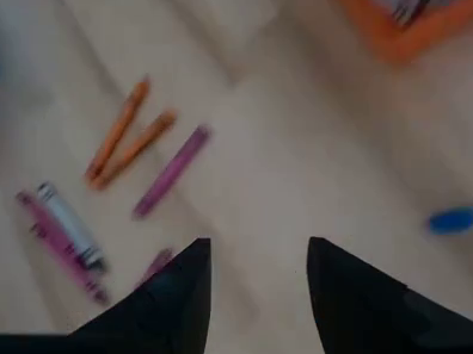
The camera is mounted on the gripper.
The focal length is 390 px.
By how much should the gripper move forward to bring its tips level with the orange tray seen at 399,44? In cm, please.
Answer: 13.0 cm
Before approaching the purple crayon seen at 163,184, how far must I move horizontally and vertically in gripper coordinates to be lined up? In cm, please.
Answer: 5.3 cm to the left, then 4.1 cm down
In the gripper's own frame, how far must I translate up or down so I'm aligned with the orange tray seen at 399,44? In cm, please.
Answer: 5.3 cm up
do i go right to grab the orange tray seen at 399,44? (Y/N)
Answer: Y
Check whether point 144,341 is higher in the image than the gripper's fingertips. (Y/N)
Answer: N
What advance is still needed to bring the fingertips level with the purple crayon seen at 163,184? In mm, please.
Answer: 162 mm
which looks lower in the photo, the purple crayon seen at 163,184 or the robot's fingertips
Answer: the robot's fingertips
